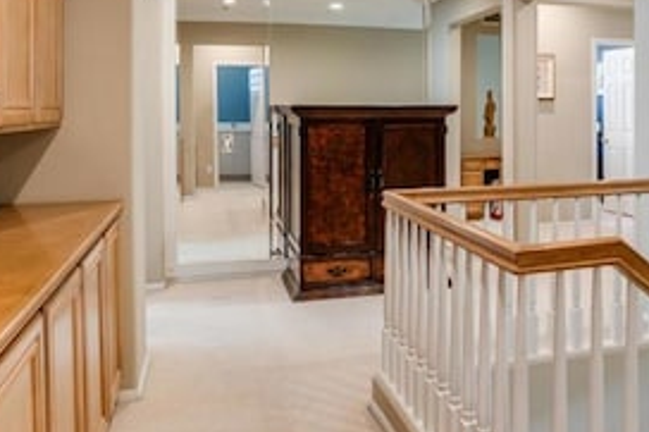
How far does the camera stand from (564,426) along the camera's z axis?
1.75m

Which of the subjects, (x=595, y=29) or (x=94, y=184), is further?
(x=595, y=29)

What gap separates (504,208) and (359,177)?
1.18m

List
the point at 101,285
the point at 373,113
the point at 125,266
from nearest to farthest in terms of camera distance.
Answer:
the point at 101,285 < the point at 125,266 < the point at 373,113

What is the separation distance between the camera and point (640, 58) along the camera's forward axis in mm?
3681

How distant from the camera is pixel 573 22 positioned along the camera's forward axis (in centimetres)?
565

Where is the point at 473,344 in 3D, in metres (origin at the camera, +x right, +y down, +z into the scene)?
(0.51, 0.42, 2.15)

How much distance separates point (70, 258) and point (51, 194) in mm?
1134

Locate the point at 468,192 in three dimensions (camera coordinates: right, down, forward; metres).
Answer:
(0.66, -0.12, 2.80)

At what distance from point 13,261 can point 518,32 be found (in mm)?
4487

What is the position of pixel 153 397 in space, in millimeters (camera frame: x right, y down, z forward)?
(-754, 814, 3312)

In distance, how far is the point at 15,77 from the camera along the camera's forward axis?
2329 mm

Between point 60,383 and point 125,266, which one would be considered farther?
point 125,266

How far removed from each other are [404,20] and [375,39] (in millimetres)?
331

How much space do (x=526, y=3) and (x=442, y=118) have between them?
1.36m

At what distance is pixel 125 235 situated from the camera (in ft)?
10.2

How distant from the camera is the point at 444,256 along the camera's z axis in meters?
2.31

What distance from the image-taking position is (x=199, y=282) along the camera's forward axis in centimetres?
540

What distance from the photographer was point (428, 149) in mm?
4945

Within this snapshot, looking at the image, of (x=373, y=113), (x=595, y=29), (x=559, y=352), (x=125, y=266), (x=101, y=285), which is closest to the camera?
(x=559, y=352)

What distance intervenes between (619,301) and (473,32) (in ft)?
10.7

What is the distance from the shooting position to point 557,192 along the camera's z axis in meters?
3.10

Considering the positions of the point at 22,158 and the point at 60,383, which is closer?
the point at 60,383
